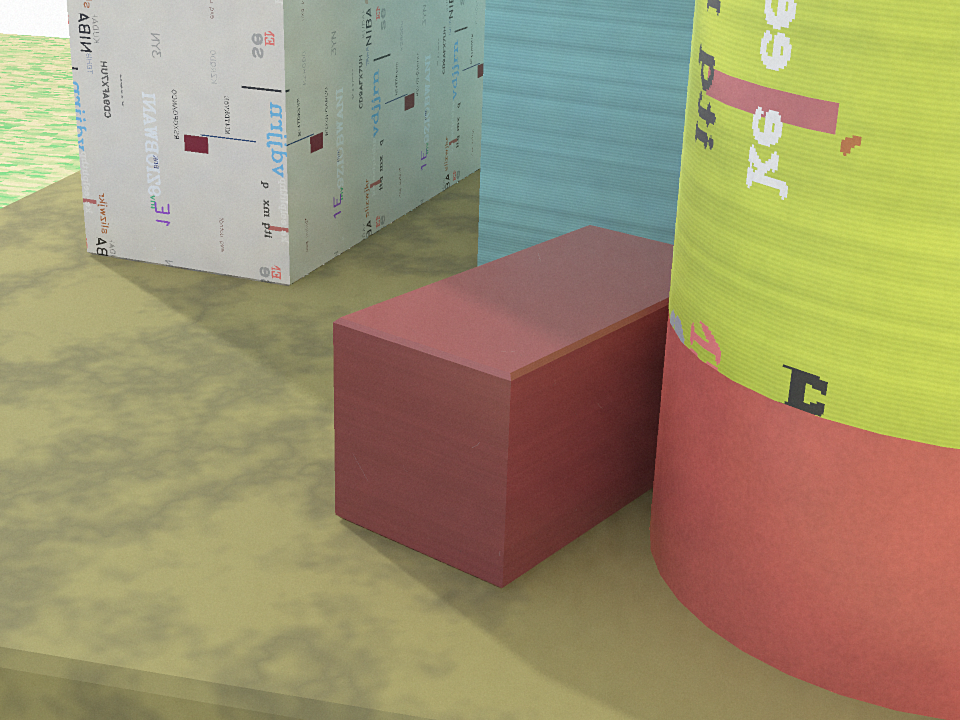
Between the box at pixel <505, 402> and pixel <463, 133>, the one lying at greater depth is pixel <463, 133>.
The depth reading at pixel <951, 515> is 6.8 inches.
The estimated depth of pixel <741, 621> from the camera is 7.7 inches.
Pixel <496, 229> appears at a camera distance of 13.0 inches.
